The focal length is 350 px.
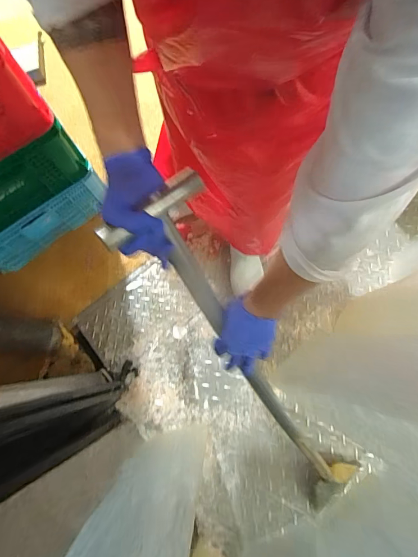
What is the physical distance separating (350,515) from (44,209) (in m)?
1.305

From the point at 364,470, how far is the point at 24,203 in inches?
51.50

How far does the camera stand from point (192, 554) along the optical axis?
1.025 m

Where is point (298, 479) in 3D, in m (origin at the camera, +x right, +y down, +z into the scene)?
(0.271, 0.596, 1.101)

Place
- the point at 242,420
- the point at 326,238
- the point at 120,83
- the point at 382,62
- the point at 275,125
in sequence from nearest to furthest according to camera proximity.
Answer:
the point at 382,62, the point at 326,238, the point at 120,83, the point at 275,125, the point at 242,420

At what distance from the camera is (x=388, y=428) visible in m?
0.329

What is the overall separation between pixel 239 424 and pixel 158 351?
353mm

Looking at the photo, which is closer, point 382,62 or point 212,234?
point 382,62

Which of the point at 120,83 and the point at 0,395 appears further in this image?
the point at 0,395

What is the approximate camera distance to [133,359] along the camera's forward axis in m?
1.229

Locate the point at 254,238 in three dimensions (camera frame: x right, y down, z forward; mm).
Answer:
(122, -112, 922)

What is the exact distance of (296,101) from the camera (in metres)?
0.426

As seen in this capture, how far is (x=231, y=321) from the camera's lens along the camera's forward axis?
0.600 metres

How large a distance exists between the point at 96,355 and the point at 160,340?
22.4cm

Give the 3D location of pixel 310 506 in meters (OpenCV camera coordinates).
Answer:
(0.298, 0.660, 1.079)

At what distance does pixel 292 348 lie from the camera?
1.190 meters

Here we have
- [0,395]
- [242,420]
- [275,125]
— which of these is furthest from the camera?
[242,420]

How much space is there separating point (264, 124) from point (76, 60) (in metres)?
0.256

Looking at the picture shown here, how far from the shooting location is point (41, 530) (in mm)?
570

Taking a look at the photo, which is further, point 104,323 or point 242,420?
point 104,323

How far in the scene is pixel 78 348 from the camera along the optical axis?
1264 mm

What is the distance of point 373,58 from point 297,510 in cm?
121.2

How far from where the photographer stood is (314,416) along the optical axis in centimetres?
114.2
